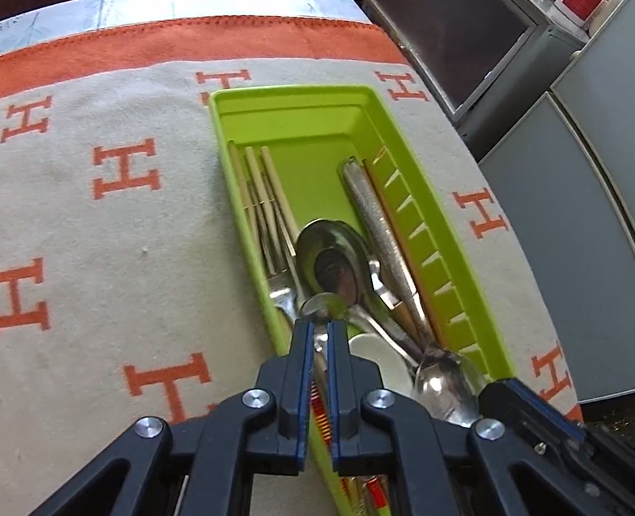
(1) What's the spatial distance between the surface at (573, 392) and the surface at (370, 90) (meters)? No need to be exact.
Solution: roughly 0.30 m
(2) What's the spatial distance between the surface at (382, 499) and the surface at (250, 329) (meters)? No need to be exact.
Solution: roughly 0.12 m
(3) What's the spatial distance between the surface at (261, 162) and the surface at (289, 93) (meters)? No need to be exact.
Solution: roughly 0.05 m
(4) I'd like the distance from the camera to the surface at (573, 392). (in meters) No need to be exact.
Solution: roughly 0.23 m
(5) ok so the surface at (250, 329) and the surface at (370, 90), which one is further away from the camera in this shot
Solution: the surface at (370, 90)
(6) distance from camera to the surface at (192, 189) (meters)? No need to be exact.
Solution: roughly 0.21 m
